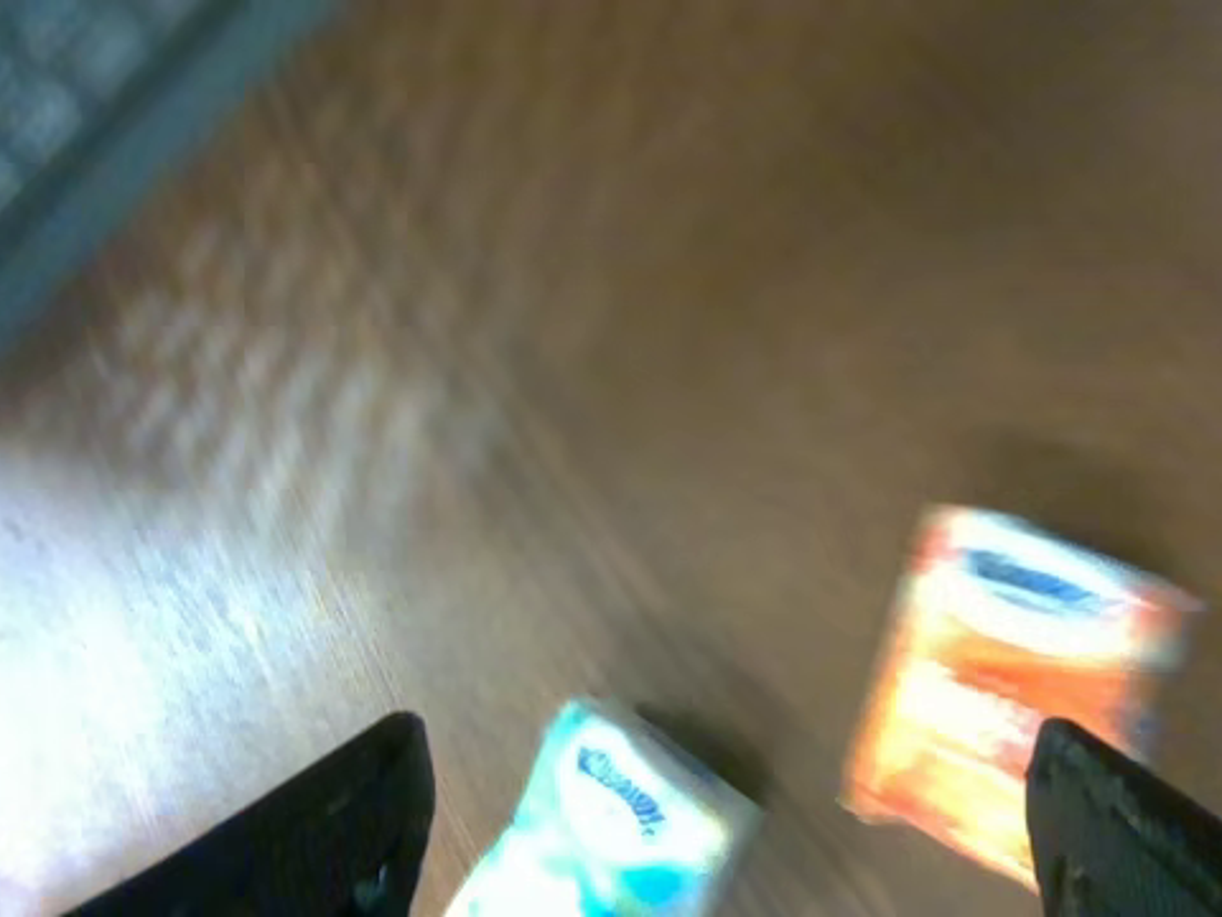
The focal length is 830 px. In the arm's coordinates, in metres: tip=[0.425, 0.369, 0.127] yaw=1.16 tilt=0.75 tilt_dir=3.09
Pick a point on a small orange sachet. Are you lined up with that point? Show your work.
Small orange sachet: pixel (1014, 694)
Where the gripper would land if it went straight down: (866, 720)
Gap right in the picture ≈ 0.033 m
Gap up in the picture ≈ 0.005 m
Picture right, in the arm's axes = (cos(yaw), sin(yaw)) = (cos(1.16), sin(1.16)) = (0.399, 0.917)
Picture up, in the arm's axes = (-sin(yaw), cos(yaw)) = (-0.917, 0.399)
Move = gap right × picture right + gap up × picture up = 0.033 × (0.399, 0.917) + 0.005 × (-0.917, 0.399) = (0.009, 0.032) m
Target = tip + move = (0.425, 0.369) + (0.009, 0.032) = (0.434, 0.401) m
Distance to move = √(0.009² + 0.032²) = 0.033 m
Lined up (within 0.02 m)? 0.033 ≥ 0.02, so no
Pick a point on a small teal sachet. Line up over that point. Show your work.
Small teal sachet: pixel (602, 821)
Where the gripper would land if it went straight down: (866, 720)
Gap right in the picture ≈ -0.066 m
Gap up in the picture ≈ -0.026 m
Picture right, in the arm's axes = (cos(yaw), sin(yaw)) = (cos(1.16), sin(1.16)) = (0.399, 0.917)
Picture up, in the arm's axes = (-sin(yaw), cos(yaw)) = (-0.917, 0.399)
Move = gap right × picture right + gap up × picture up = -0.066 × (0.399, 0.917) + (-0.026) × (-0.917, 0.399) = (-0.002, -0.071) m
Target = tip + move = (0.425, 0.369) + (-0.002, -0.071) = (0.423, 0.298) m
Distance to move = √((-0.002)² + (-0.071)²) = 0.071 m
Lined up already (within 0.02 m)? 0.071 ≥ 0.02, so no
